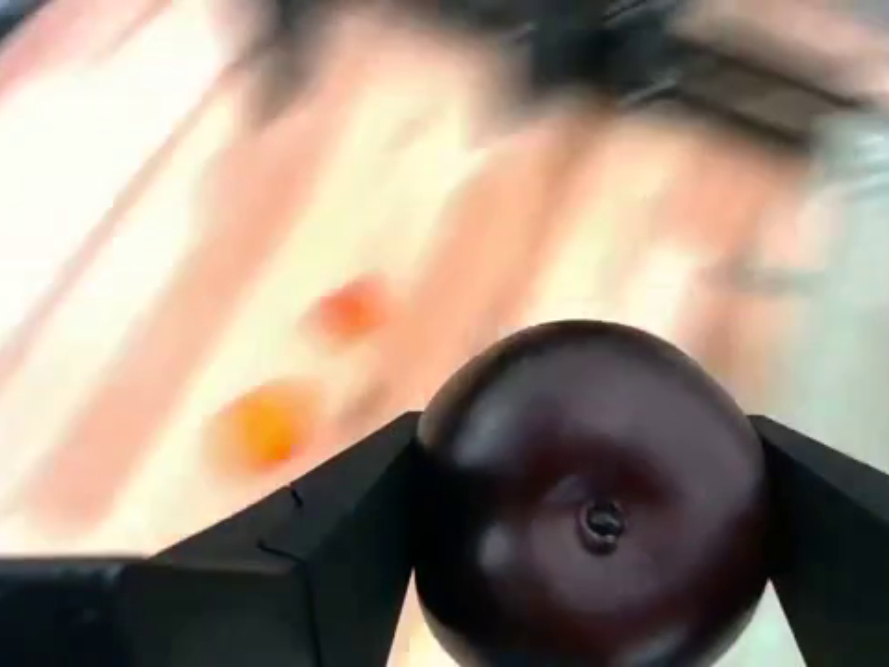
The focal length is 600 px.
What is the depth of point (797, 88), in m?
0.441
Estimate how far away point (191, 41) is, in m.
0.407
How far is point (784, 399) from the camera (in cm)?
36.9
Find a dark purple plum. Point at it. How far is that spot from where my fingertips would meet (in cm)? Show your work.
Where the fingertips would meet: at (589, 439), depth ≈ 10.9 cm
Dark purple plum: at (588, 490), depth ≈ 7.8 cm
Ahead = object depth - fingertip depth = 7.8 - 10.9 = -3.1 cm
Right of the fingertips ≈ -0.3 cm
Down from the fingertips ≈ 0.1 cm
Straight-line distance = sqrt(ahead^2 + right^2 + down^2) = sqrt((-3.1)^2 + (-0.3)^2 + 0.1^2) = 3.1 cm
